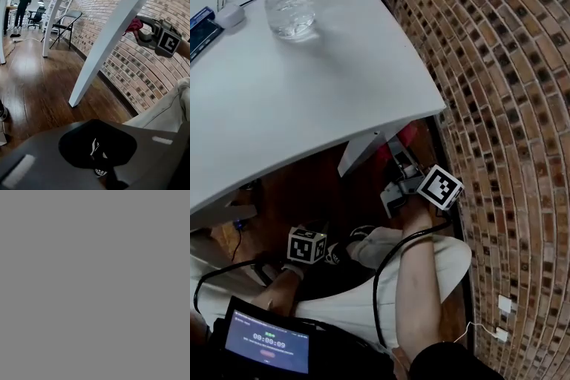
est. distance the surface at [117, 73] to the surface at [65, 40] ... 172.9 cm
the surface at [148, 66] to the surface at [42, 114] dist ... 90.7 cm
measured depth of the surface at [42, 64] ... 51.9 cm
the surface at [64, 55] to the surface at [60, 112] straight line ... 89.9 cm
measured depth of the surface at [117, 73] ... 69.8 cm
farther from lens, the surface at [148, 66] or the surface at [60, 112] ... the surface at [148, 66]
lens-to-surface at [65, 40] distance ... 128.1 cm
